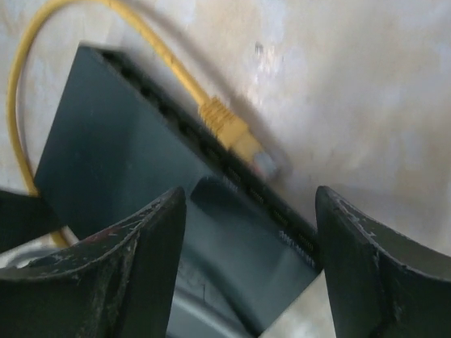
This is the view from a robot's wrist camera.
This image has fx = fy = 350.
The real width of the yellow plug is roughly 0.5 inches.
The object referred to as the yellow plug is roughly 1.8 inches long.
